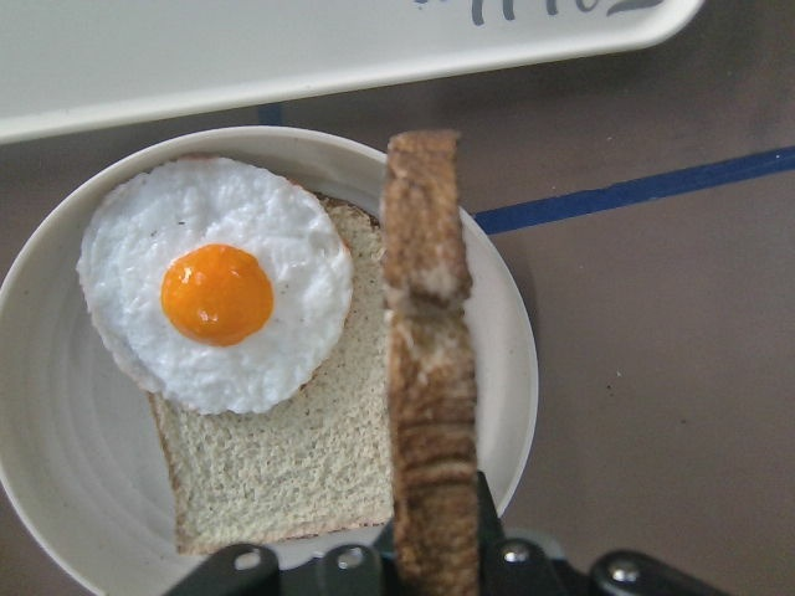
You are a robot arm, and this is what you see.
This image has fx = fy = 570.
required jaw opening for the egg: 9.2 centimeters.
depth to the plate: 20.9 centimeters.
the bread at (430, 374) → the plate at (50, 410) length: 17.8 centimeters.
